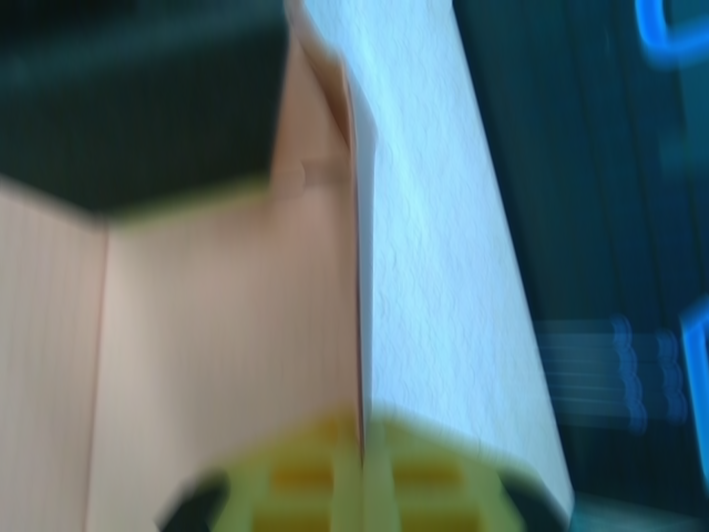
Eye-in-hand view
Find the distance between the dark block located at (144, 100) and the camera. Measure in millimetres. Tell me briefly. Roughly 63 mm from the viewpoint.
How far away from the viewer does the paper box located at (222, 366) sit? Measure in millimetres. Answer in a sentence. I'd say 131 mm.
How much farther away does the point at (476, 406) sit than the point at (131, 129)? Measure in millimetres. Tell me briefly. 306 mm more distance.
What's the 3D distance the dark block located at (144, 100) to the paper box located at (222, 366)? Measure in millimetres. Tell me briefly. Just about 87 mm.
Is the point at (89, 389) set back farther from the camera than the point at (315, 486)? yes
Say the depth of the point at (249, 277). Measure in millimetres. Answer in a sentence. I'd estimate 128 mm.
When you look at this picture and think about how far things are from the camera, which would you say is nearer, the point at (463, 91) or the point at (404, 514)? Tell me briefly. The point at (404, 514), by the look of it.
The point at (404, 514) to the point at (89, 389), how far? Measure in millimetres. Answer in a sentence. It's about 125 mm.
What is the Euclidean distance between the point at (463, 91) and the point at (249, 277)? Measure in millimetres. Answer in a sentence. The distance is about 365 mm.
